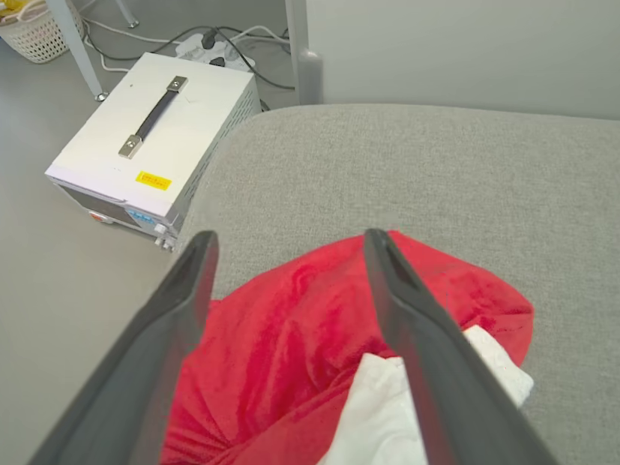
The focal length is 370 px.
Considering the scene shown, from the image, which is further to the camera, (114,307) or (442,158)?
(114,307)

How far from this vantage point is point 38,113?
898mm

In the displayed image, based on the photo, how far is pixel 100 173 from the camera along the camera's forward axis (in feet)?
1.915

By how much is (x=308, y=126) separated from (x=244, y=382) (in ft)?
0.843

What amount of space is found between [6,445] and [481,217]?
31.55 inches

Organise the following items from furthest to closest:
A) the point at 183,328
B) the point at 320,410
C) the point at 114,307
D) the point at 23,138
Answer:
1. the point at 23,138
2. the point at 114,307
3. the point at 320,410
4. the point at 183,328

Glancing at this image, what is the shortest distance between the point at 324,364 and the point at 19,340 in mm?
714

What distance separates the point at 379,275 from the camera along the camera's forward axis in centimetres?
9.2

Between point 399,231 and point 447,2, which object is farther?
point 447,2

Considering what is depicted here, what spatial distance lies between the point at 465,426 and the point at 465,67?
60.5 centimetres

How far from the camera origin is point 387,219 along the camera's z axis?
304mm

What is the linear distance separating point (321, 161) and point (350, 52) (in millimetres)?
321

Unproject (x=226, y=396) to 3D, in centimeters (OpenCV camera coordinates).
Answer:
(-5.0, 9.8, 21.8)

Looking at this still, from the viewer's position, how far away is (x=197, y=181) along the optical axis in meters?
0.606

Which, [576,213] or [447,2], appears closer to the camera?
[576,213]

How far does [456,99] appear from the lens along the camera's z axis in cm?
60.8

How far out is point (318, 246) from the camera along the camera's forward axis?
0.299 meters

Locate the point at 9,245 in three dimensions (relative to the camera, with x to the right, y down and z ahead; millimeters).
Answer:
(-649, 30, 728)

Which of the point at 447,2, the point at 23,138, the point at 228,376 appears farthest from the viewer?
the point at 23,138

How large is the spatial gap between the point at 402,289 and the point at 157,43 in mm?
1189

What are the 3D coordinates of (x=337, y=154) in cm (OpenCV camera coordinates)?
(2.6, -7.4, 34.7)

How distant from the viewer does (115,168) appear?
587 millimetres

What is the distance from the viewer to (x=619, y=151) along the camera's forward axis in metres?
0.333
